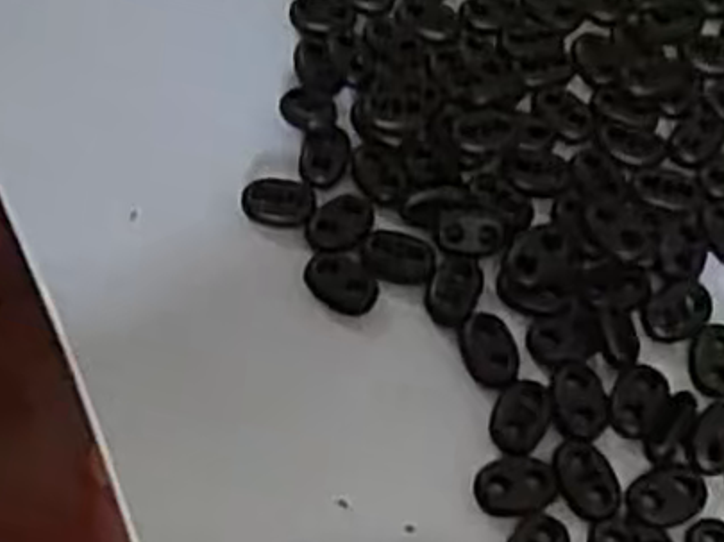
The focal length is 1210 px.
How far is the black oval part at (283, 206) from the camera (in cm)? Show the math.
Opposite edges: (240, 203), (316, 203)
Physical size ≈ 2.3 cm
Apparent size = 316 − 240 = 76 px
Depth = focal length × physical size / apparent size = 1210 × 2.3 / 76 = 36.6 cm
